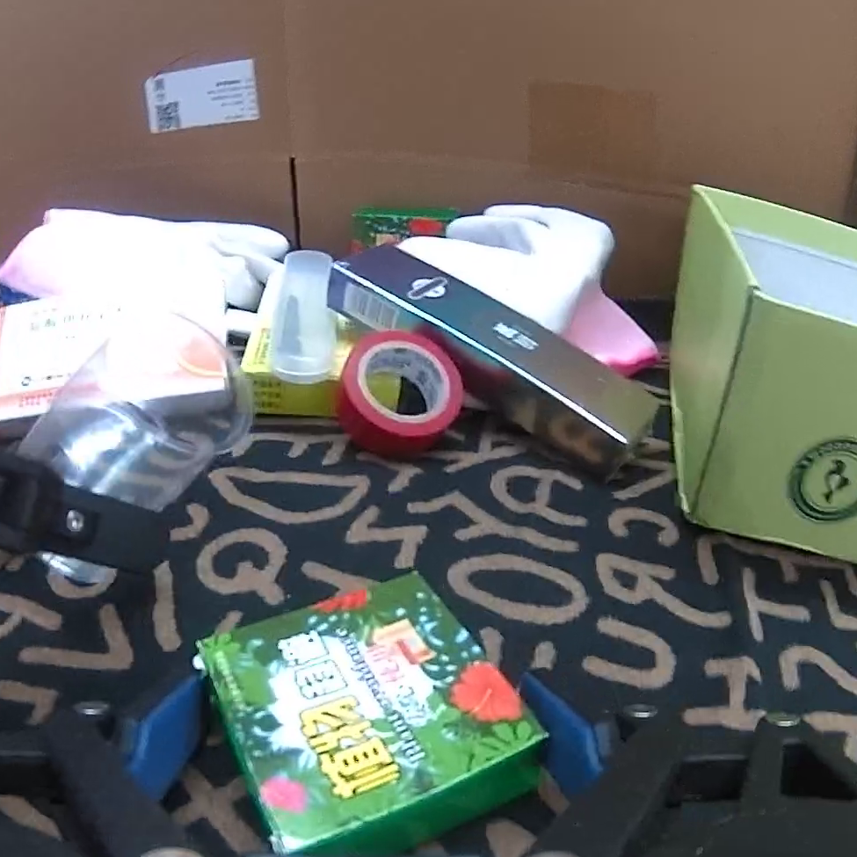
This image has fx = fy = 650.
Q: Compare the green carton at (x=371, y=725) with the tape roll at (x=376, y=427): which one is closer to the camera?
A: green carton
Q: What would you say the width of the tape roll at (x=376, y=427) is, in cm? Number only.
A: 4.5
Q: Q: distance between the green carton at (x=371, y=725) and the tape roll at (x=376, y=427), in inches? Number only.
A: 5.3
